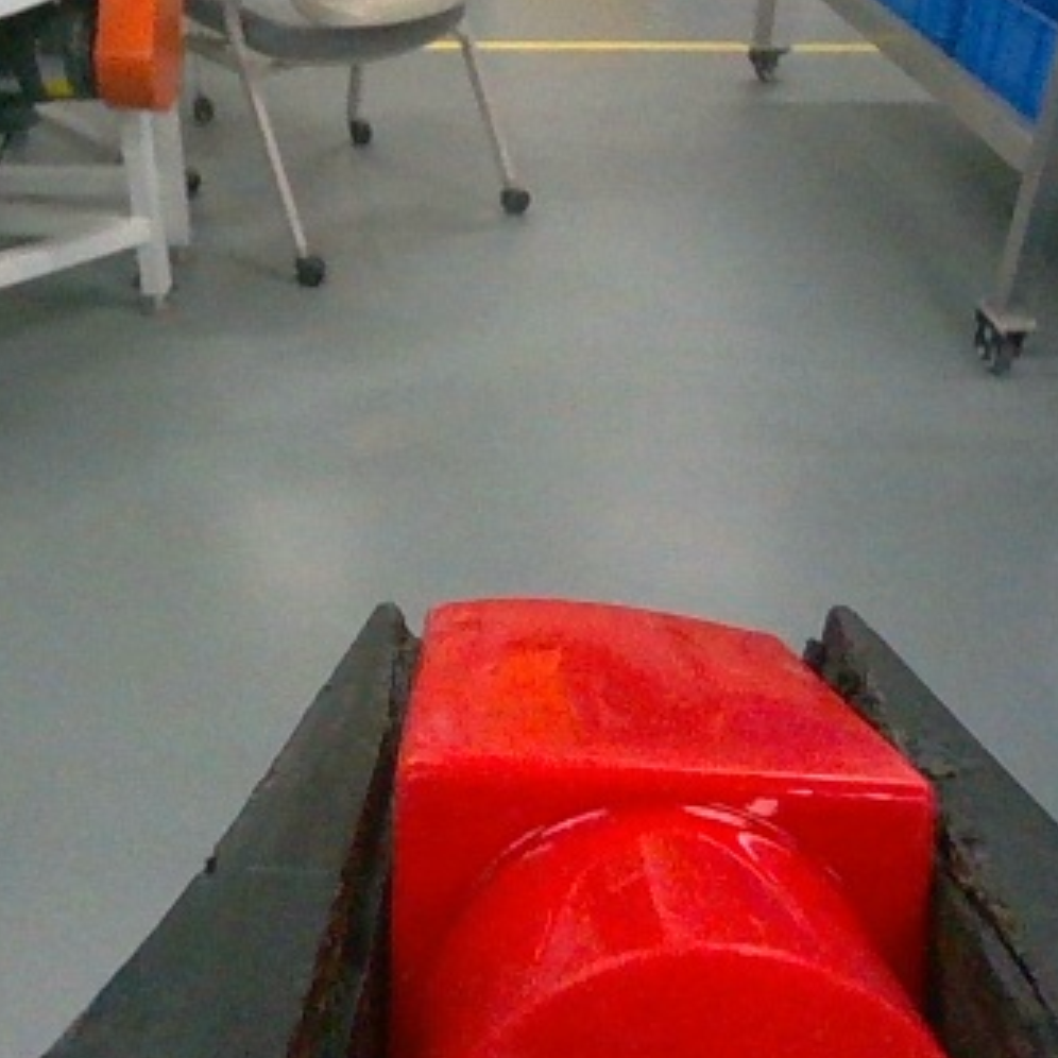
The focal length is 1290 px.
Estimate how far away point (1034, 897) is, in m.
0.070
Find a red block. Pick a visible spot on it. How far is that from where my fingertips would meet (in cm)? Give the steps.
Where the fingertips would meet: at (601, 659), depth ≈ 10.1 cm
Red block: at (667, 852), depth ≈ 7.0 cm
Forward = object depth - fingertip depth = 7.0 - 10.1 = -3.1 cm
Right of the fingertips ≈ 0.1 cm
Down from the fingertips ≈ 0.3 cm
Straight-line distance = √(forward² + right² + down²) = √((-3.1)² + 0.1² + 0.3²) = 3.1 cm
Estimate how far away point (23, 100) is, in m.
1.916
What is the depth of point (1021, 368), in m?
2.142
